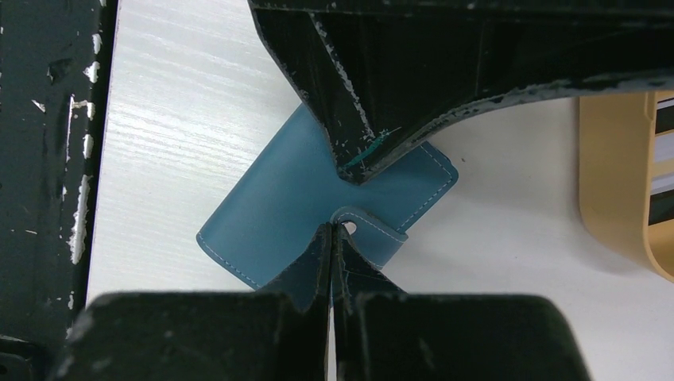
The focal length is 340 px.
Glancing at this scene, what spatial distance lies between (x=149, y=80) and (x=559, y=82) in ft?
0.524

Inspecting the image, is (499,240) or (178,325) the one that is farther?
(499,240)

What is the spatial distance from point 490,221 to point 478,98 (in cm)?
13.3

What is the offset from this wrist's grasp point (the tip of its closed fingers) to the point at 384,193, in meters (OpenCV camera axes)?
(0.024, -0.016, 0.005)

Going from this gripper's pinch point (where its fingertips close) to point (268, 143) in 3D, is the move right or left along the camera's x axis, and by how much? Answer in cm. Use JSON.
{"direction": "left", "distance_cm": 3.1}

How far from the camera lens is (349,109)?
113 mm

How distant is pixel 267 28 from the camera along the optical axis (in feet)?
0.308

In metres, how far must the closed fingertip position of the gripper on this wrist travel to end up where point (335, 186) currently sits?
0.019

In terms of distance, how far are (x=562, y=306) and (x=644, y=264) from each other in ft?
0.198

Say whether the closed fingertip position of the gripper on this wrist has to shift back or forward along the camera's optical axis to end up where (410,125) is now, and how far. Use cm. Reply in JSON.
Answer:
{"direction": "back", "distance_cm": 5.1}

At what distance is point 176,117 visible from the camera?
0.524 ft

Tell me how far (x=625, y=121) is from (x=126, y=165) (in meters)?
0.222

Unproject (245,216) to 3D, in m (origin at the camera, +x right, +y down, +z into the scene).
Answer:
(-0.040, 0.011, 0.154)

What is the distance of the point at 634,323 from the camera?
210mm

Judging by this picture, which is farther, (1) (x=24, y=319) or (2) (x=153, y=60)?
(1) (x=24, y=319)

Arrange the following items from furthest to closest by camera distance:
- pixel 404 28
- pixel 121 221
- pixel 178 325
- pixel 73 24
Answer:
pixel 121 221
pixel 73 24
pixel 404 28
pixel 178 325

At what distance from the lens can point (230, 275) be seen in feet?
0.596

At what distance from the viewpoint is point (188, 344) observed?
0.031 meters

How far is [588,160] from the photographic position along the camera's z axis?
0.166m

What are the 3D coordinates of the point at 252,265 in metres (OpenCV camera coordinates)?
(-0.038, 0.034, 0.157)

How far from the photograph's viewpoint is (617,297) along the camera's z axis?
0.669ft

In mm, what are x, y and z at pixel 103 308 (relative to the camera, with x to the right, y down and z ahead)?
(-23, 11, 33)

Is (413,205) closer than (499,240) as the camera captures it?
Yes

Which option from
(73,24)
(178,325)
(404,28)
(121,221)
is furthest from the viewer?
(121,221)

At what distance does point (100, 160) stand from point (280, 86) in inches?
3.66

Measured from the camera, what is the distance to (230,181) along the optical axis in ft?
0.555

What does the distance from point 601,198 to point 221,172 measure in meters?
0.183
